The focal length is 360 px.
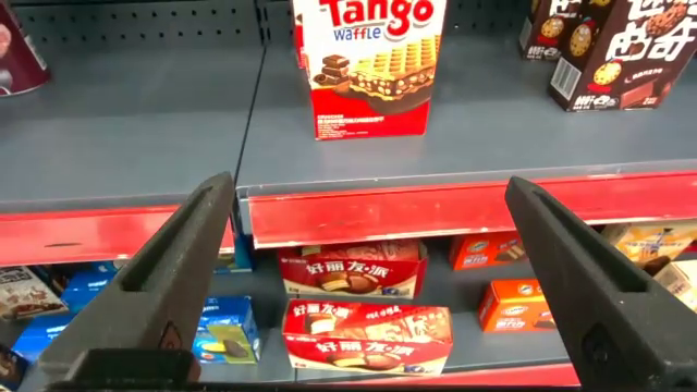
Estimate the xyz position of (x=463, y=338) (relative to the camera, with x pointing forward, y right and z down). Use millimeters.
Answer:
(594, 195, 239)

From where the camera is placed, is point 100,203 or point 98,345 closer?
point 98,345

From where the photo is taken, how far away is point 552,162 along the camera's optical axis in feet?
0.916

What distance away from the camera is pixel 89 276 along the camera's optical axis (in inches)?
22.03

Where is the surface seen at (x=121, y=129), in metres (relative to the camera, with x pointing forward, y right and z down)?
(0.327, -0.209, -0.062)

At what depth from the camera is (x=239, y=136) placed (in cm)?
31.6

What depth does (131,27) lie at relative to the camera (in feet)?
1.462

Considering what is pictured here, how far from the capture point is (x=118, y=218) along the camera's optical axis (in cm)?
25.5

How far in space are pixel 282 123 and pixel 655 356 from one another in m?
0.306

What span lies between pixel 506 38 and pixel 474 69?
0.383ft

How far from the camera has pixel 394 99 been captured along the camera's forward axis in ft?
0.972

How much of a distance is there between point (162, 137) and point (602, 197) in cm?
37.1

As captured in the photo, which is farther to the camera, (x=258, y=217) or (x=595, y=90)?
(x=595, y=90)

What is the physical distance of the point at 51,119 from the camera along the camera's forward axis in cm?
34.1

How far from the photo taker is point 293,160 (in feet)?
0.950

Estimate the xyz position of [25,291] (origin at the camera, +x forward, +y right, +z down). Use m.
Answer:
(0.574, -0.523, 0.155)

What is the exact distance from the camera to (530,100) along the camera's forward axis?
0.354 m

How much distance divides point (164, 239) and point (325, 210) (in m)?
0.179

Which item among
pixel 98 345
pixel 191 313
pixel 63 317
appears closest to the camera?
pixel 98 345

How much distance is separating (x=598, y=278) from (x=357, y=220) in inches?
7.70

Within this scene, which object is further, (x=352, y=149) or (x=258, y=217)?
(x=352, y=149)

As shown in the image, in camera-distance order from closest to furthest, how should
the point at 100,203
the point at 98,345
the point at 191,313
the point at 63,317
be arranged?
the point at 98,345 < the point at 191,313 < the point at 100,203 < the point at 63,317

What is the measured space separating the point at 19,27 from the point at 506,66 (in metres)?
0.526
